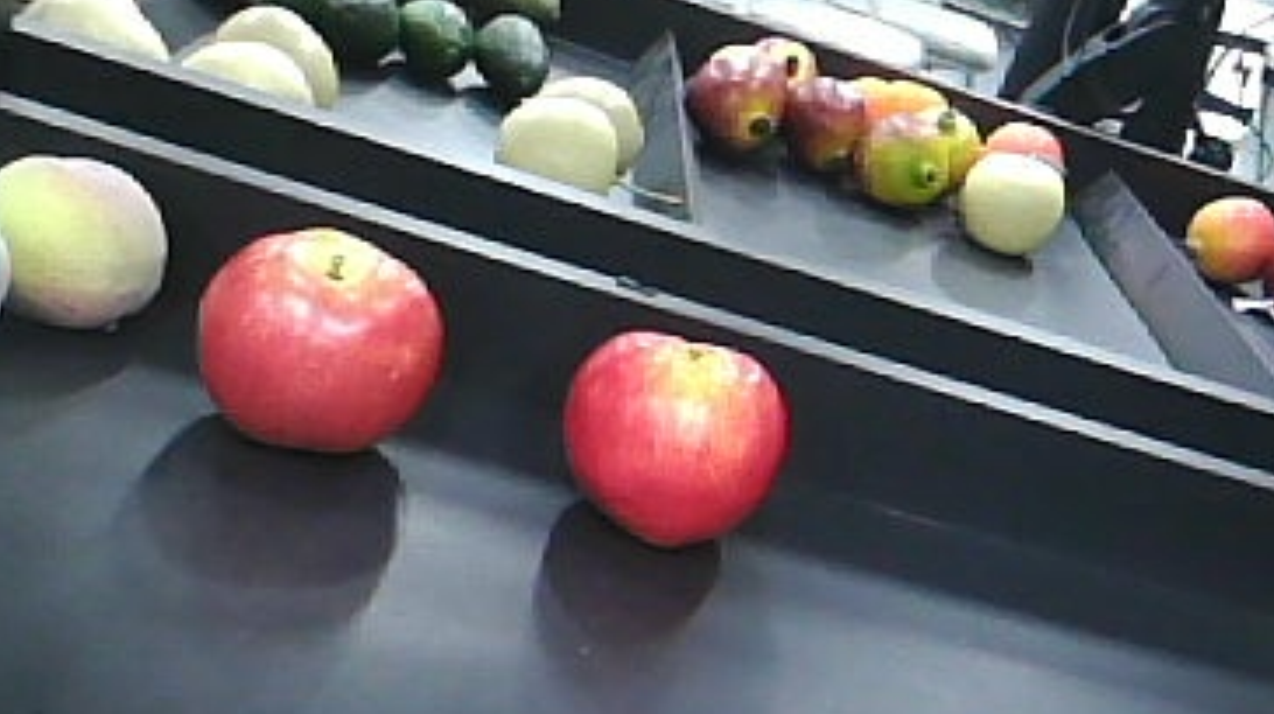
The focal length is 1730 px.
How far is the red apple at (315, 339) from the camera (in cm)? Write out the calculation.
Physical span ≈ 9.8 cm
Endpoints: (197, 339), (442, 339)
Span in the image = 442 - 197 = 245 px
Distance = focal length · physical span / span in the image = 1730 · 9.8 / 245 = 69.2 cm
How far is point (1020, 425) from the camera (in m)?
0.878
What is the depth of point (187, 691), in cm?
57.5
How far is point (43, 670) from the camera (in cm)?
56.1
